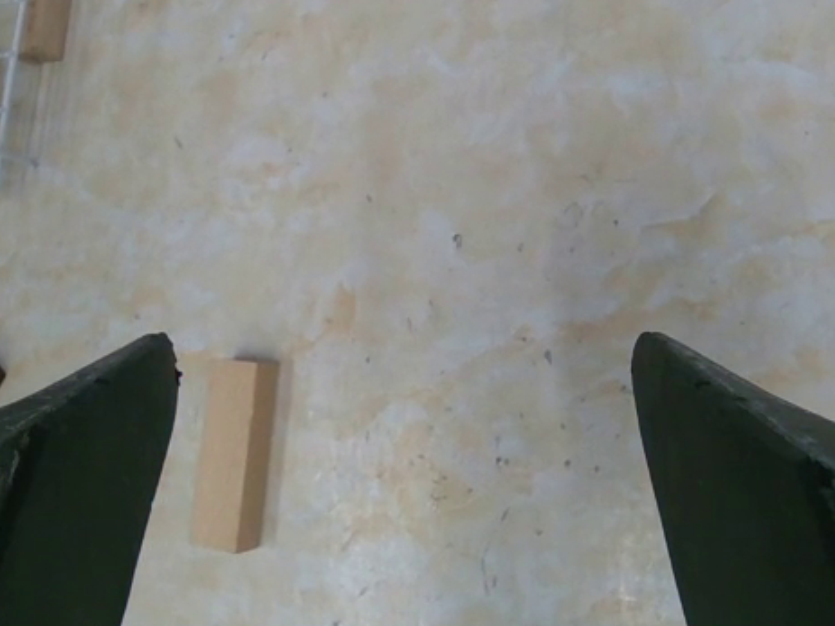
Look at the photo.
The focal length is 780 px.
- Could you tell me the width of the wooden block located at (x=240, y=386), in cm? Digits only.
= 2.8
